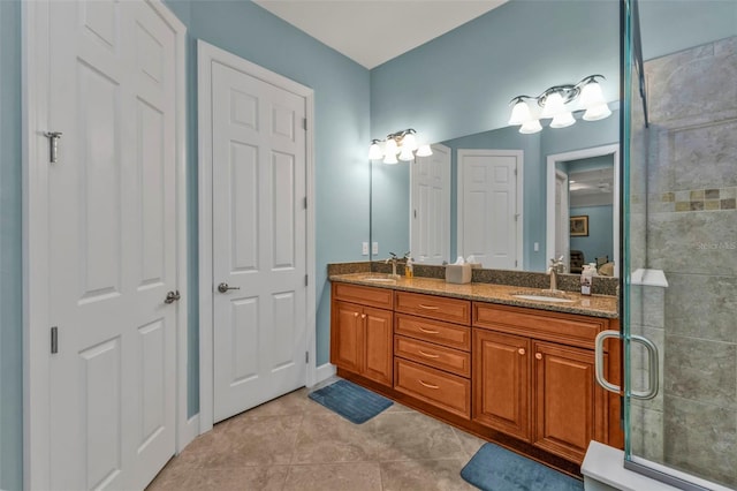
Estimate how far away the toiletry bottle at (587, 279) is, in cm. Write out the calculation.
Opposite edges: (591, 263), (583, 294)
Physical size: about 19.3 cm
Size in pixels = sqrt((591 - 583)^2 + (294 - 263)^2) = 32 px
Focal length: about 320 px
Distance = focal length * physical size / size in pixels = 320 * 19.3 / 32 = 193.0 cm
